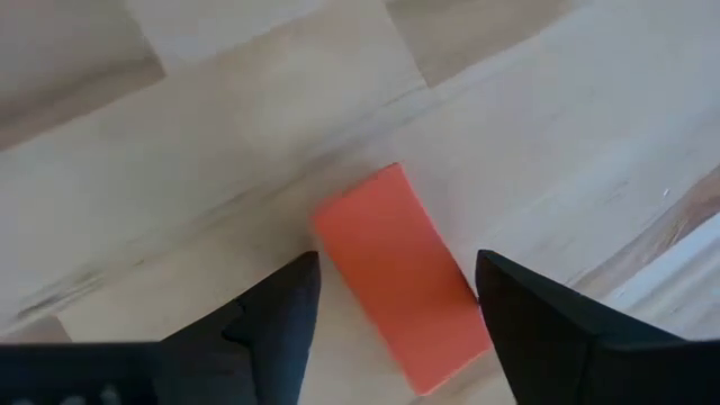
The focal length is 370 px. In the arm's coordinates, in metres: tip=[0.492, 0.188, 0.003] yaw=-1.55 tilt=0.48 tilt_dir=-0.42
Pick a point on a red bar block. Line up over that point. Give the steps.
Red bar block: at (386, 248)
Spot straight below the gripper: (402, 264)
Error right in the image ≈ -0.007 m
Error up in the image ≈ 0.005 m
Image right, in the arm's axes = (cos(yaw), sin(yaw)) = (cos(-1.55), sin(-1.55)) = (0.021, -1.000)
Image up, in the arm's axes = (-sin(yaw), cos(yaw)) = (1.000, 0.021)
Move = error right × image right + error up × image up = -0.007 × (0.021, -1.000) + 0.005 × (1.000, 0.021) = (0.005, 0.007) m
New position = tip + move = (0.492, 0.188) + (0.005, 0.007) = (0.497, 0.195) m
Length of the move = √(0.005² + 0.007²) = 0.009 m
Lined up to begin with (within 0.02 m)? 0.009 < 0.02, so yes
